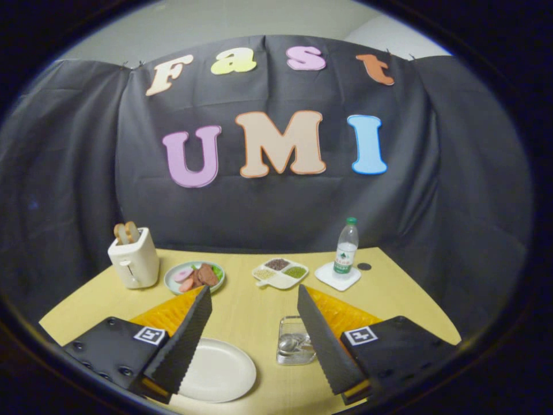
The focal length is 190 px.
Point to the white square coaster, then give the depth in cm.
(335, 279), 52.8 cm
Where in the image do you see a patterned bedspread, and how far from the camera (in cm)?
The camera can't see the patterned bedspread from here.
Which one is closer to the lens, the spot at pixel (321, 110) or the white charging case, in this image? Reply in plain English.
I can't answer that: there isn't a white charging case in the photo.
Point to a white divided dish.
(281, 280)
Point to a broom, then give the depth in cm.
No broom in view, so I can't say.
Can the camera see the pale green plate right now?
Yep
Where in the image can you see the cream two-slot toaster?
(135, 262)
